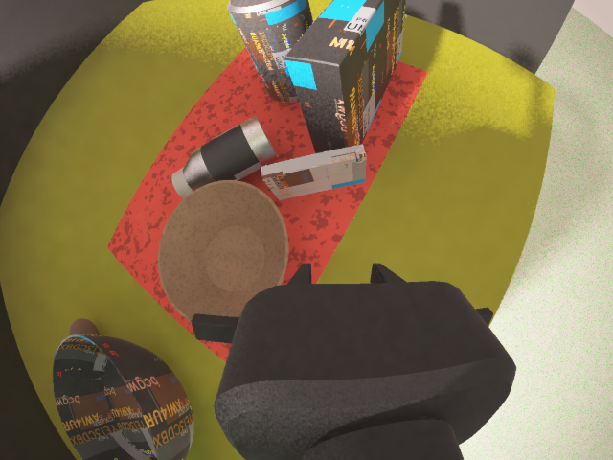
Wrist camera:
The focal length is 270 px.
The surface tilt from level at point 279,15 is 90°.
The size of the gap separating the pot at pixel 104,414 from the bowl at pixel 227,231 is 0.06 meters.
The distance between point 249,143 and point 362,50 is 0.11 meters.
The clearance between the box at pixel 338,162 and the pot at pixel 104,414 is 0.18 meters.
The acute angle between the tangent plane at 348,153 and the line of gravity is 88°.
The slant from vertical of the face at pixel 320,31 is 90°.
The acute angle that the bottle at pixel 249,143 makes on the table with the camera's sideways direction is 25°.
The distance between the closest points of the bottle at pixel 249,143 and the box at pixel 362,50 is 0.03 meters.
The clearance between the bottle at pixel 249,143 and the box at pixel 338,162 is 0.02 meters.
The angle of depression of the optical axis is 72°.
